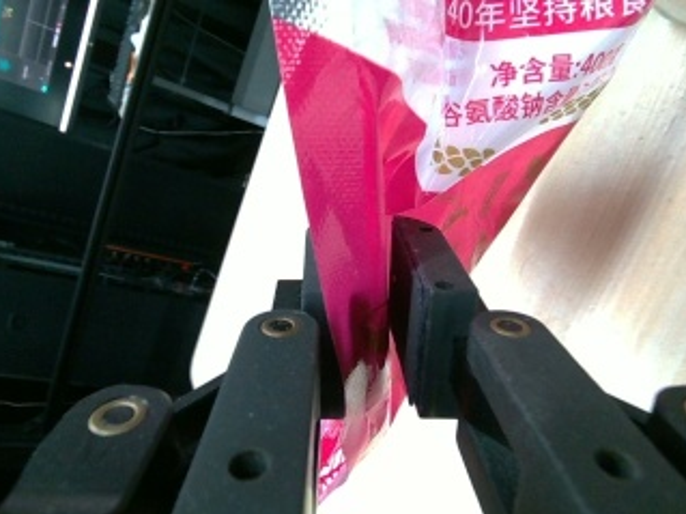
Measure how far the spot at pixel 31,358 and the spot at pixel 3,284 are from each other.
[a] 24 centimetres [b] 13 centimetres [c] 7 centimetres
a
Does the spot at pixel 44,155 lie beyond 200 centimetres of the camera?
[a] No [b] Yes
a
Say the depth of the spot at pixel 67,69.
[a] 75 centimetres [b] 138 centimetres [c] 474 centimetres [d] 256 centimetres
b
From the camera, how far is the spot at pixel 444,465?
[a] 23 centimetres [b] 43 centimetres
a
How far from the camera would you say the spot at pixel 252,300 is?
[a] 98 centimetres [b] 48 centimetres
b
